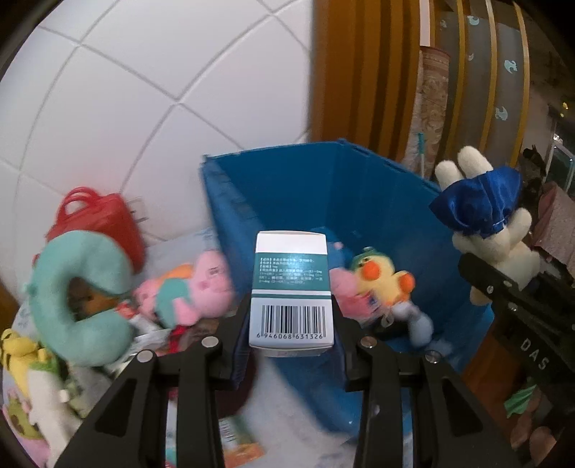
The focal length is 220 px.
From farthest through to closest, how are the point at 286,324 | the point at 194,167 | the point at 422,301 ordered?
the point at 194,167 > the point at 422,301 > the point at 286,324

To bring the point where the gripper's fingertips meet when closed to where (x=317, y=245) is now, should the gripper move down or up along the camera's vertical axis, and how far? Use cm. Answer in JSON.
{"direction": "up", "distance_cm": 3.4}

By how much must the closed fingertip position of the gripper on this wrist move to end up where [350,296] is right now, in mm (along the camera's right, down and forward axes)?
(135, 75, 310)

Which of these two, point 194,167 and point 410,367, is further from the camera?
point 194,167

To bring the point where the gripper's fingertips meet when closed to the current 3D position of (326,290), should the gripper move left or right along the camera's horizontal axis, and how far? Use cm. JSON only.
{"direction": "right", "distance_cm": 1.8}

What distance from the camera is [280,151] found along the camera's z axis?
53.6 cm

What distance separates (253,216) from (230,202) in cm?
6.6

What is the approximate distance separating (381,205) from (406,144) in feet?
1.907

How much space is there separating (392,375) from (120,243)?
636 mm

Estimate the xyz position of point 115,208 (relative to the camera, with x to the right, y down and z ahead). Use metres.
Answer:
(-0.449, -0.093, 0.447)

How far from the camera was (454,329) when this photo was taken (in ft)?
1.166

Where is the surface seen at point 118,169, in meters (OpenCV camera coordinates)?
(-0.502, -0.222, 0.489)

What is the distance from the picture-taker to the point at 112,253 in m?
0.354

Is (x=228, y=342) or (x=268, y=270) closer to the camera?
(x=228, y=342)

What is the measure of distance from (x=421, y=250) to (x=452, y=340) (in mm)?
222

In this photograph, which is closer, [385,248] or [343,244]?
[385,248]

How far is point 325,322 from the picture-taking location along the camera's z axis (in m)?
0.088

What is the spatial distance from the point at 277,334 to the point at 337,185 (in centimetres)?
62.0

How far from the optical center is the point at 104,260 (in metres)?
0.332

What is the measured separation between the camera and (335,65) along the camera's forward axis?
1.673 feet

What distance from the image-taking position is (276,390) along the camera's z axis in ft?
1.164

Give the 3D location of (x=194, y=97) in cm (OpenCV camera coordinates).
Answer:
(-26.4, -42.2, 49.4)

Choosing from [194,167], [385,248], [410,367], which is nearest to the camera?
[410,367]

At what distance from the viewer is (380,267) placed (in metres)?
0.483

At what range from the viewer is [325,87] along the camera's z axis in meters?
0.550

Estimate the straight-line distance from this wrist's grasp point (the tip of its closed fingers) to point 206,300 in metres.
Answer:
0.286
